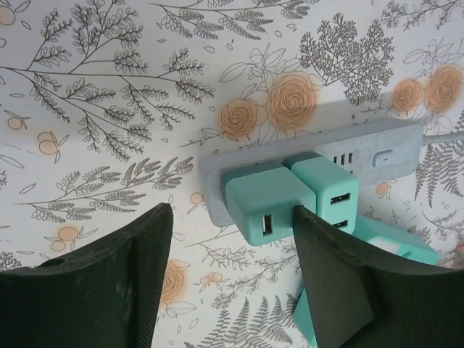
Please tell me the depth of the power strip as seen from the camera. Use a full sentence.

Judging by eye, the power strip is 8.3in from the camera.

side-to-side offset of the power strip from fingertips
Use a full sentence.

The off-center distance of the power strip from the gripper centerline is 4.3in right.

